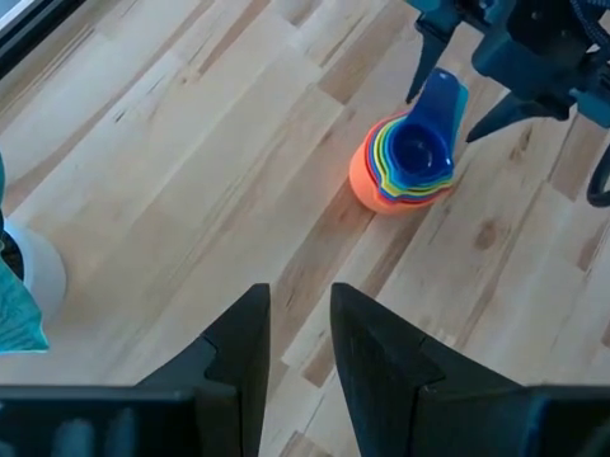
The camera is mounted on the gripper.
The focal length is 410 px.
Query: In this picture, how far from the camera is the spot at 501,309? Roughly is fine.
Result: roughly 43 centimetres
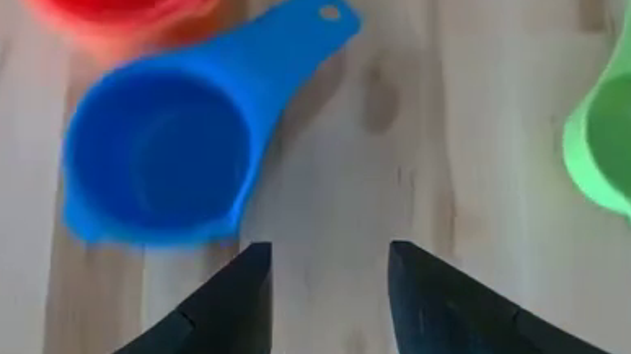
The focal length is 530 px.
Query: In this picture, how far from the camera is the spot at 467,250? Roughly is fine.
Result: roughly 25 centimetres
